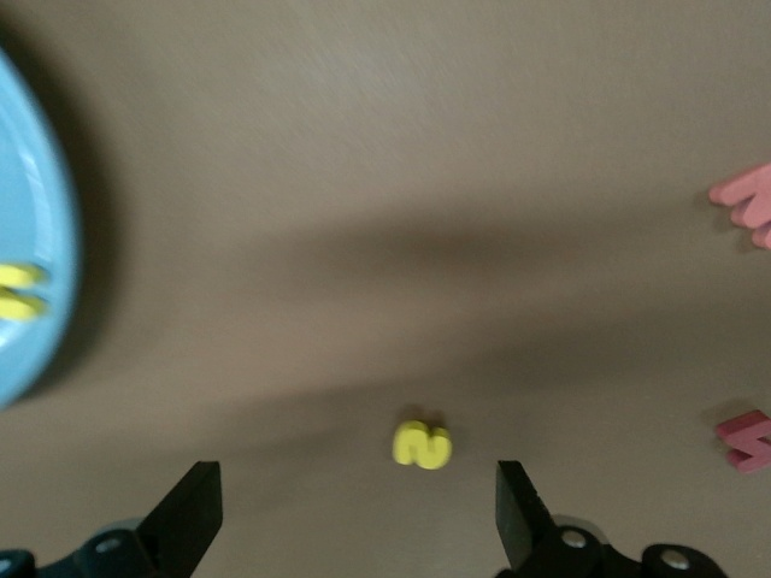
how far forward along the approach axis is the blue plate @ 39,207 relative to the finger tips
The along-axis distance from the fingertips to the blue plate @ 39,207 works out to 2.8 centimetres.
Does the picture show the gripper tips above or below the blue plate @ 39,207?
The gripper tips appear below the blue plate @ 39,207 in the picture.
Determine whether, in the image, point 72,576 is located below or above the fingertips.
In the image, point 72,576 is below the fingertips.
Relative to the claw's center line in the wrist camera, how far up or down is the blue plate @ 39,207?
Viewed through the wrist-mounted camera, the blue plate @ 39,207 is displaced vertically from the gripper's boresight by 9.5 centimetres up.
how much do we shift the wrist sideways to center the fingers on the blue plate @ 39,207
Measured left/right from the fingertips, the blue plate @ 39,207 sits 12.9 centimetres left.
